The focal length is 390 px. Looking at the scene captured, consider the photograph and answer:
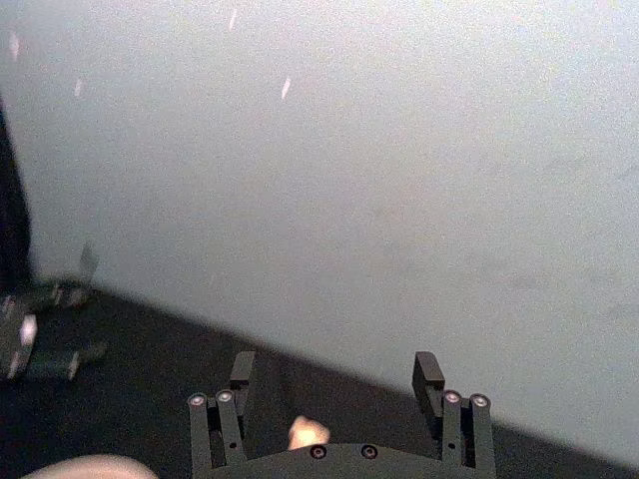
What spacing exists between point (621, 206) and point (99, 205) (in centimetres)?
77.3

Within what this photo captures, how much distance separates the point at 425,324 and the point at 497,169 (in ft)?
0.636

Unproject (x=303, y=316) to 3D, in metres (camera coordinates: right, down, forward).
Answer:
(-0.020, 0.108, 0.552)

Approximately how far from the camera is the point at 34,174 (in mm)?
808

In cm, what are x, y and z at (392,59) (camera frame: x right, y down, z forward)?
(7.9, -18.9, 40.9)

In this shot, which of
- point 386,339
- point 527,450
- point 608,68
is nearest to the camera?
point 608,68

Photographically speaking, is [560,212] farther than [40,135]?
No

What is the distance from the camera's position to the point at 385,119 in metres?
0.428

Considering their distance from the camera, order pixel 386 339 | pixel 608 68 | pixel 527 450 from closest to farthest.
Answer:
pixel 608 68, pixel 527 450, pixel 386 339

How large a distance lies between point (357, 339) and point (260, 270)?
17.0 cm

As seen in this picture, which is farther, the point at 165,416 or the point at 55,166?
the point at 55,166

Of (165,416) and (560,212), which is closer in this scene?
(560,212)

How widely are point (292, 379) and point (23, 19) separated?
78.5 cm

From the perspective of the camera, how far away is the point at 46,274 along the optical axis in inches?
34.94

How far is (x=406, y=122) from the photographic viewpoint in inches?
16.44

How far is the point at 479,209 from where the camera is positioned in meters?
0.403

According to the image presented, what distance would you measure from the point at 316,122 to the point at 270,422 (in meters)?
0.347

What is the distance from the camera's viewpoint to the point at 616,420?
0.387 metres

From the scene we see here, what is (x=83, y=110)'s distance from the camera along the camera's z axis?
2.233 ft

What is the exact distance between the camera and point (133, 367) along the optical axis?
0.522 meters

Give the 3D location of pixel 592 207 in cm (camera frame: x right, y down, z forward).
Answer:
(25.1, -3.0, 35.4)

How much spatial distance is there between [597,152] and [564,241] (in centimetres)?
8.5

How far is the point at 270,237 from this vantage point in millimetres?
547
